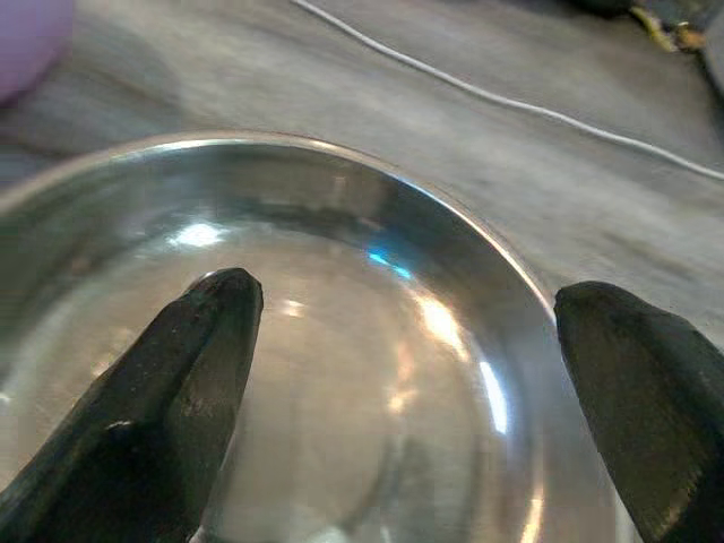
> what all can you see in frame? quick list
A shiny round metal dish, a thin white cord, part of a purple object, some dark and yellow items in the top right corner, and two dark gripper fingers.
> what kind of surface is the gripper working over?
A greyish surface with a streaky, wood-like pattern
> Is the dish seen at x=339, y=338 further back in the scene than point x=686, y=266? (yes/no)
no
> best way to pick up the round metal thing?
Pinch it by the rim with one finger inside and one outside, and keep it level as you lift.
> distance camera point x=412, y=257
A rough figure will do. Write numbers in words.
one hundred fifty-seven millimetres
